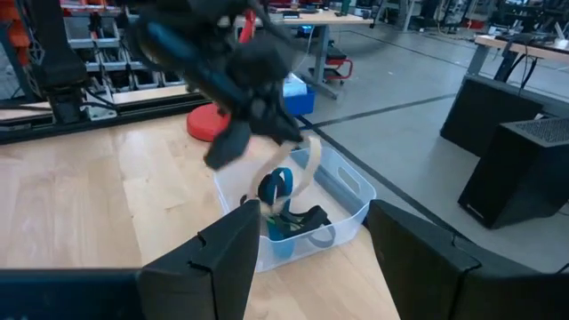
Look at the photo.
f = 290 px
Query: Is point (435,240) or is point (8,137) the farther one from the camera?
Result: Point (8,137).
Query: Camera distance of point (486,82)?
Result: Estimated at 210.7 centimeters.
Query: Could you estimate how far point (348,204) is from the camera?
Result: About 45.3 centimeters from the camera.
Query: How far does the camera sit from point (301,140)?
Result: 36.7 centimeters from the camera.
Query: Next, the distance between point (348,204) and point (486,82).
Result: Just about 225.9 centimeters.
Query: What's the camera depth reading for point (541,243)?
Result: I'd say 155.0 centimeters.
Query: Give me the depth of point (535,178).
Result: 142.3 centimeters or so.
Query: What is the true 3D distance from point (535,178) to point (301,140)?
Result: I get 162.6 centimeters.
